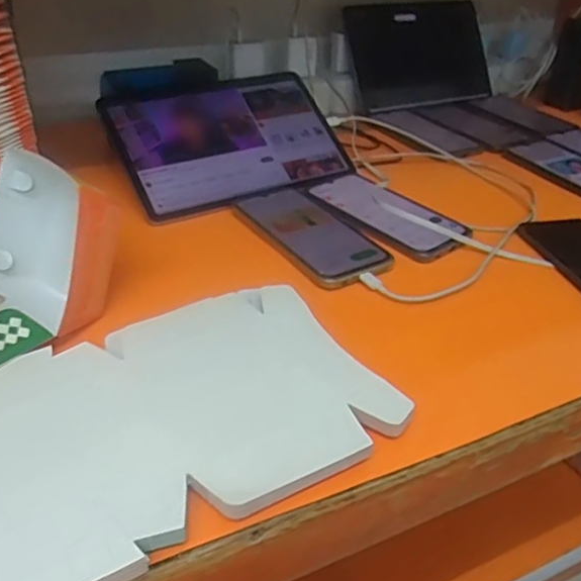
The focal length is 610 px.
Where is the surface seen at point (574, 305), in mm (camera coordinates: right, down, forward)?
(242, 13, 516)

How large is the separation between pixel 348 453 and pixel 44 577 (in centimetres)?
16.8

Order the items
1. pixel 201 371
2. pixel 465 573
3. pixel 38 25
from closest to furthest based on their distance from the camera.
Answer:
pixel 201 371 < pixel 38 25 < pixel 465 573

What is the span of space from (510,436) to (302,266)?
21.9cm

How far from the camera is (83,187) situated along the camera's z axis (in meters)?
0.41

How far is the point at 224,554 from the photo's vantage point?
0.32m

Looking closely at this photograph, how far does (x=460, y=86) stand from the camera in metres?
0.93

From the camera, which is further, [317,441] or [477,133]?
[477,133]

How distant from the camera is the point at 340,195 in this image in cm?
62.6

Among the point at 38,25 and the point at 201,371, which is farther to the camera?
the point at 38,25

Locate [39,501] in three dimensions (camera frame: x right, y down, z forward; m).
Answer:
(-0.132, 0.111, 0.321)

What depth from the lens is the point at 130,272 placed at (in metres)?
0.54

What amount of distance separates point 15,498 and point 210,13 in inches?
25.78

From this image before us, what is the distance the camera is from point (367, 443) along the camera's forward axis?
14.09 inches

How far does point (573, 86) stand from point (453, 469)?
0.76 metres

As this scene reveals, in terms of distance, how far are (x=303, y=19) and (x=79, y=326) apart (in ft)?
1.94

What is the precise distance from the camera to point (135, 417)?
370 mm

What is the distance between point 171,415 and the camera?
1.217 feet

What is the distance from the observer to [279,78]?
0.72m

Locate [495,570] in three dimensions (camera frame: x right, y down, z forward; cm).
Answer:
(36.2, 49.3, 106.9)

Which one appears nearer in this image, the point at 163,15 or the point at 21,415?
the point at 21,415

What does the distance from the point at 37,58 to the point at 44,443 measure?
61.0cm

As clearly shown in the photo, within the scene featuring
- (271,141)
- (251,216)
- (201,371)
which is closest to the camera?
(201,371)
